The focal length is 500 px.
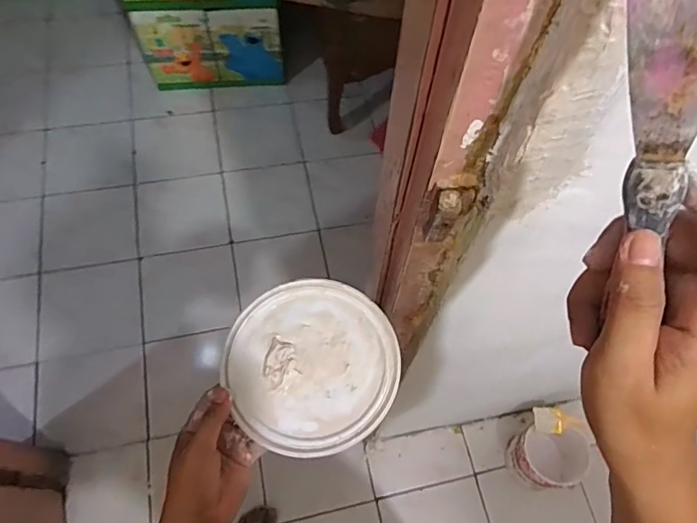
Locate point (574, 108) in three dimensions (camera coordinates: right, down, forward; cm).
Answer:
(13.6, -9.1, 29.8)

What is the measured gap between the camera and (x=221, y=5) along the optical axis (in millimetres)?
1845

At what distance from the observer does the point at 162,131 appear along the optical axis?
204.2 centimetres

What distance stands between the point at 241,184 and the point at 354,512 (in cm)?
120.9

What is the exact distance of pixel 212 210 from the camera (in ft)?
6.197

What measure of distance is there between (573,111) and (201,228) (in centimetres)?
170.5

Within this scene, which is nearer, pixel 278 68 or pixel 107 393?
pixel 107 393

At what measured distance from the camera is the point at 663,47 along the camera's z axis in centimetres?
20.2

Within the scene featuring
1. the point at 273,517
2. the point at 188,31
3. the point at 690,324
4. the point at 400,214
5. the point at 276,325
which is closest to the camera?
the point at 690,324

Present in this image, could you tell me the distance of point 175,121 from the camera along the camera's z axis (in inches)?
82.30

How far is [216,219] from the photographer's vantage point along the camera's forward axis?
187.8cm

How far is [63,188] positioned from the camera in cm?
194.3

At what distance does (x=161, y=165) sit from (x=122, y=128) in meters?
0.228

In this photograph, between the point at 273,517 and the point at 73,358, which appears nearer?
the point at 273,517

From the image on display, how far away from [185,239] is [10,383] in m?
0.709

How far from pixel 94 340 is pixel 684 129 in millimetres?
1830

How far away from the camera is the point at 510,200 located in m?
0.378

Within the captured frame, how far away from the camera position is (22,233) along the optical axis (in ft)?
6.119

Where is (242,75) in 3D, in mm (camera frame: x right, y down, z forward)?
(-422, -745, 2098)

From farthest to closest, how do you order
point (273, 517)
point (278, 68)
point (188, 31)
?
1. point (278, 68)
2. point (188, 31)
3. point (273, 517)

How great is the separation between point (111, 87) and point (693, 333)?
2469 mm

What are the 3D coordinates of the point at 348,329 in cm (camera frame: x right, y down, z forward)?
(0.1, 7.6, 54.4)

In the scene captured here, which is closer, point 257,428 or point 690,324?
point 690,324
